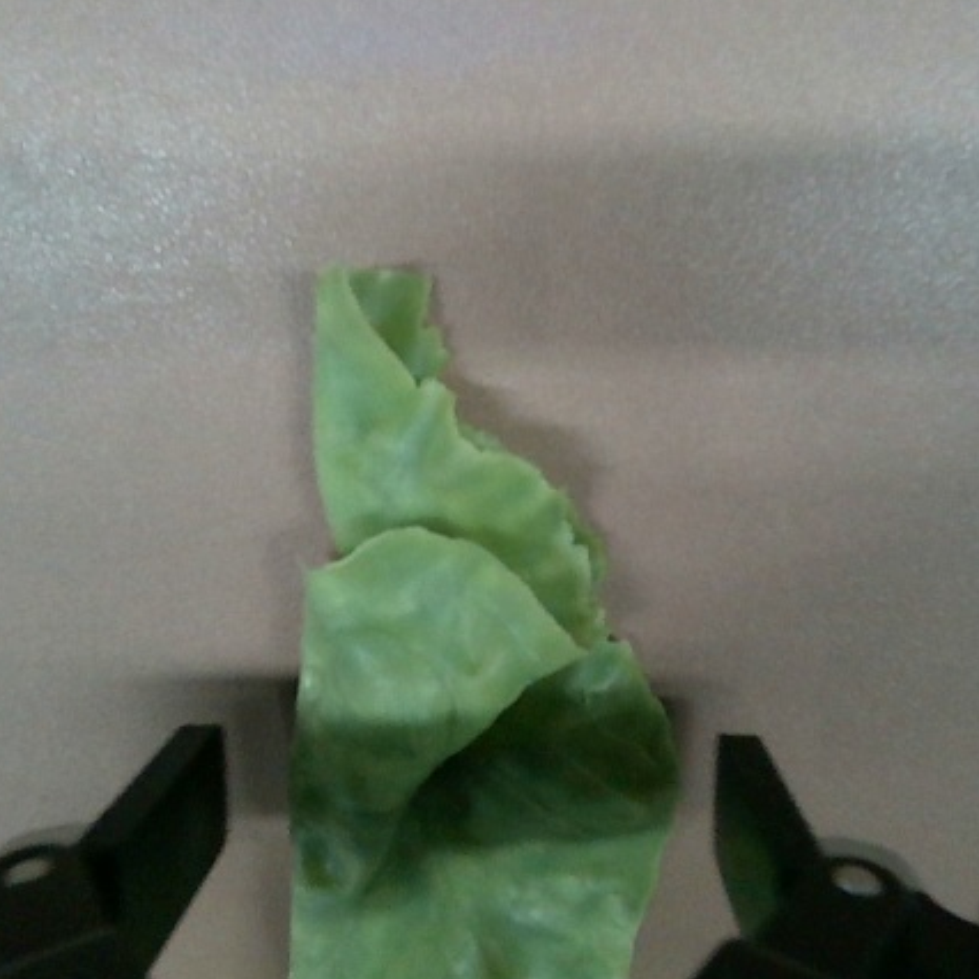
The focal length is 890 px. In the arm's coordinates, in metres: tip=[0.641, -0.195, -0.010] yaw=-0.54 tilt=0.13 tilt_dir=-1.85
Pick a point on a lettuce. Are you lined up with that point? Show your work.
Lettuce: pixel (486, 768)
Where the gripper would land: (470, 781)
Gap right in the image ≈ 0.003 m
Gap up in the image ≈ 0.012 m
Image right, in the arm's axes = (cos(yaw), sin(yaw)) = (cos(-0.54), sin(-0.54)) = (0.858, -0.514)
Image up, in the arm's axes = (-sin(yaw), cos(yaw)) = (0.514, 0.858)
Move = gap right × image right + gap up × image up = 0.003 × (0.858, -0.514) + 0.012 × (0.514, 0.858) = (0.009, 0.009) m
Goal = tip + move = (0.641, -0.195) + (0.009, 0.009) = (0.650, -0.186) m
Distance to move = √(0.009² + 0.009²) = 0.013 m
Lined up (within 0.02 m)? 0.013 < 0.02, so yes
